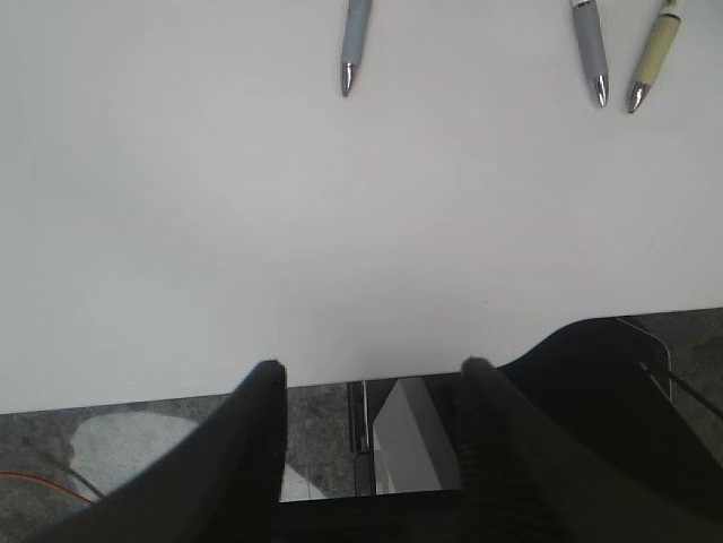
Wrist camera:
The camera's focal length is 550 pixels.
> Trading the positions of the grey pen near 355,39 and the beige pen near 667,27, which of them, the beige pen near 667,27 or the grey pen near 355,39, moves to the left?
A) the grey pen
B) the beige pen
B
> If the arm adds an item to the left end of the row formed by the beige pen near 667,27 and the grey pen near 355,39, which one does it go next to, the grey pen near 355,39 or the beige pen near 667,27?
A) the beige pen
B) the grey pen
B
